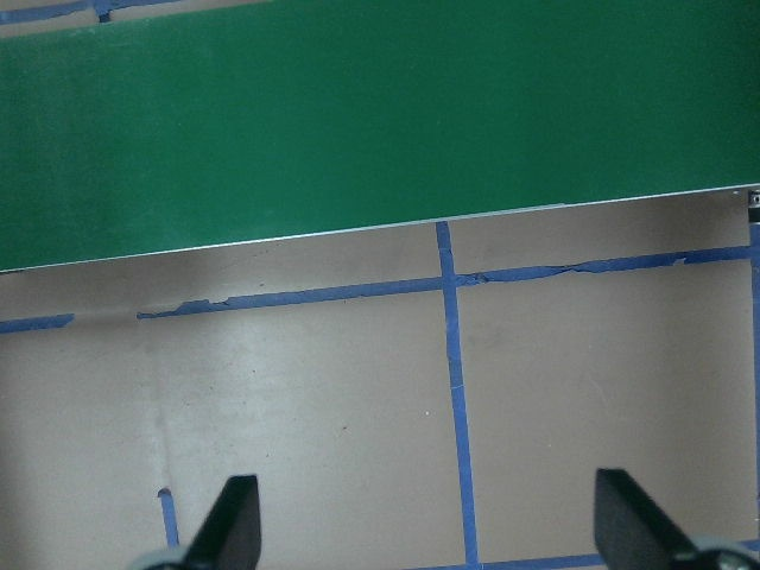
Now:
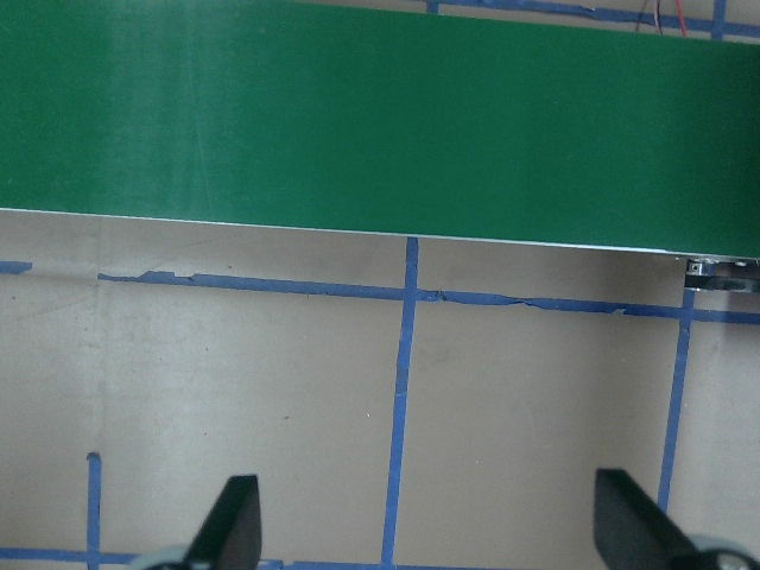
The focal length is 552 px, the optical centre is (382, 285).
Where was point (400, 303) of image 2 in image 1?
[440, 292]
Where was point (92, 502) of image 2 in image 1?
[170, 538]
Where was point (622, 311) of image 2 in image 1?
[683, 261]
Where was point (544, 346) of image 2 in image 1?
[602, 312]
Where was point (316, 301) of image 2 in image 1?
[353, 304]
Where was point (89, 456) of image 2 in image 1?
[160, 493]
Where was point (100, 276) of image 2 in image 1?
[139, 315]
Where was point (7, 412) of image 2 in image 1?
[77, 461]
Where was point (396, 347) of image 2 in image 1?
[443, 339]
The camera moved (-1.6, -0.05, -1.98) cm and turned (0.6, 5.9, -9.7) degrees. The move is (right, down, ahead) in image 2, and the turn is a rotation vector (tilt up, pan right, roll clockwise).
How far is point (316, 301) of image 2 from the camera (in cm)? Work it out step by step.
Same point in image 1: (353, 304)
Lens distortion: small
Without the rotation = (353, 304) rotated by (-0.6, -5.9, 9.7) degrees = (292, 300)
Disparity in x = 292 − 316 = -24 px
Pixels from centre = 292 − 382 = -90 px
Depth = (focal length × move right − pixels from centre × move ahead) / disparity = (552 × (-1.6) − (-90) × (-1.98)) / (-24) = (-883.2 − 178.2) / (-24) = -1061.4 / (-24) = 44.2 cm
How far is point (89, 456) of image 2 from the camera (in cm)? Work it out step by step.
Same point in image 1: (160, 493)
Lens distortion: small
Without the rotation = (160, 493) rotated by (-0.6, -5.9, 9.7) degrees = (55, 463)
Disparity in x = 55 − 89 = -34 px
Pixels from centre = 55 − 382 = -327 px
Depth = (focal length × move right − pixels from centre × move ahead) / disparity = (552 × (-1.6) − (-327) × (-1.98)) / (-34) = (-883.2 − 647.46) / (-34) = -1530.66 / (-34) = 45.0 cm
